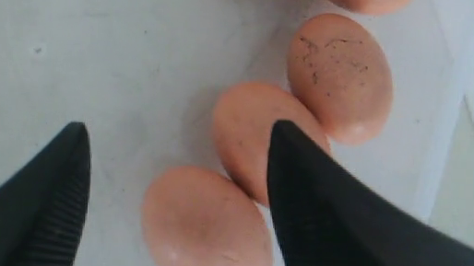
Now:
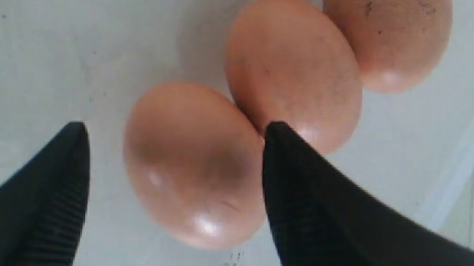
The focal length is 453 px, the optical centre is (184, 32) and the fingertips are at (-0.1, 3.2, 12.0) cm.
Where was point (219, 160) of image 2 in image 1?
[219, 223]
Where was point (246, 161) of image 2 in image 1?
[241, 221]
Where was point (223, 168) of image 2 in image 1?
[224, 230]
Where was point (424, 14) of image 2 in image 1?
[358, 72]
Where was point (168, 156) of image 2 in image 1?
[177, 226]
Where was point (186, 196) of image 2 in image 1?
[194, 255]
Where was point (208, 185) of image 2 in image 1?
[212, 244]
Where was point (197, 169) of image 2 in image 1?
[203, 233]
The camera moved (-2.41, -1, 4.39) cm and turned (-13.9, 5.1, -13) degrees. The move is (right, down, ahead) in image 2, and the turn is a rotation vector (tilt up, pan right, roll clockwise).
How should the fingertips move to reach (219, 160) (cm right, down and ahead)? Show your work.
Same point in image 1: (219, 223)
Lens distortion: small
Without the rotation = (219, 223) rotated by (13.9, -5.1, 13) degrees = (149, 103)
Shift in x = 149 - 219 = -70 px
Pixels from centre = 149 - 184 = -35 px
Depth = (focal length × move right - pixels from centre × move ahead) / shift = (453 × (-2.41) - (-35) × 4.39) / (-70) = (-1091.73 - (-153.65)) / (-70) = -938.08 / (-70) = 13.4 cm
Right of the camera = (x - centre x) × depth / focal length = (219 - 184) × 13.4 / 453 = 1.0 cm
Down from the camera = (y - centre y) × depth / focal length = (160 - 32) × 13.4 / 453 = 3.8 cm
Offset = (right, down, depth) - fingertips = (1.0, 3.8, 13.4) - (-0.1, 3.2, 12.0) = (1.1, 0.6, 1.4) cm
Would the fingertips close on that exact spot? maybe
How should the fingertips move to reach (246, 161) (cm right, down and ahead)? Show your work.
Same point in image 1: (241, 221)
Lens distortion: small
Without the rotation = (241, 221) rotated by (13.9, -5.1, 13) degrees = (169, 105)
Shift in x = 169 - 246 = -77 px
Pixels from centre = 169 - 184 = -15 px
Depth = (focal length × move right - pixels from centre × move ahead) / shift = (453 × (-2.41) - (-15) × 4.39) / (-77) = (-1091.73 - (-65.85)) / (-77) = -1025.88 / (-77) = 13.3 cm
Right of the camera = (x - centre x) × depth / focal length = (246 - 184) × 13.3 / 453 = 1.8 cm
Down from the camera = (y - centre y) × depth / focal length = (161 - 32) × 13.3 / 453 = 3.8 cm
Offset = (right, down, depth) - fingertips = (1.8, 3.8, 13.3) - (-0.1, 3.2, 12.0) = (1.9, 0.6, 1.3) cm
Would the fingertips close on that exact spot? maybe
